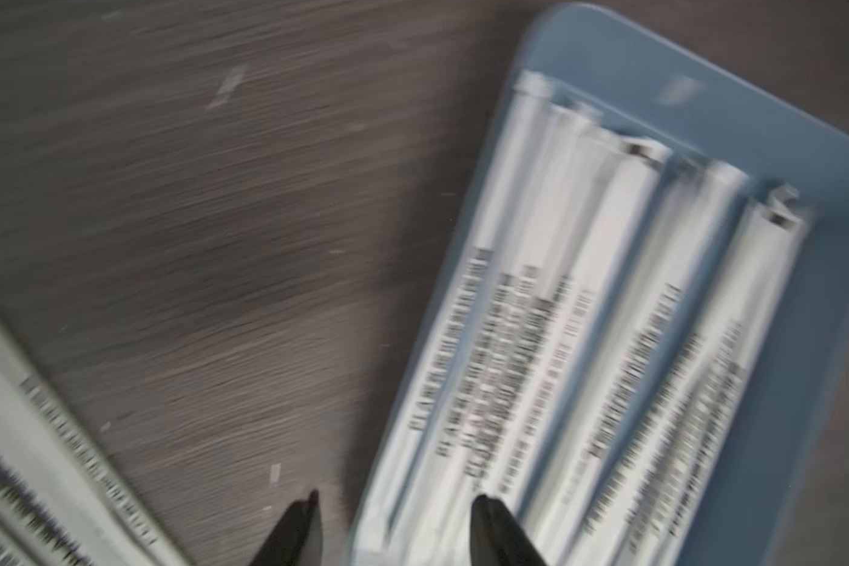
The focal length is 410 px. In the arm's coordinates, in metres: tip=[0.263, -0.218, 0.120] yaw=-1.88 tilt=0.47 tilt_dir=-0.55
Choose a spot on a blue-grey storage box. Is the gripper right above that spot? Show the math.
Blue-grey storage box: pixel (615, 64)
Where the gripper would land: (359, 404)
Gap right in the picture ≈ 0.110 m
Gap up in the picture ≈ 0.145 m
Picture right, in the arm's axes = (cos(yaw), sin(yaw)) = (cos(-1.88), sin(-1.88)) = (-0.304, -0.953)
Picture up, in the arm's axes = (-sin(yaw), cos(yaw)) = (0.953, -0.304)
Move = gap right · picture right + gap up · picture up = 0.110 · (-0.304, -0.953) + 0.145 · (0.953, -0.304) = (0.105, -0.149) m
New position = tip + move = (0.263, -0.218) + (0.105, -0.149) = (0.368, -0.367) m
Length of the move = √(0.105² + (-0.149)²) = 0.182 m
Lined up (within 0.02 m)? 0.182 ≥ 0.02, so no
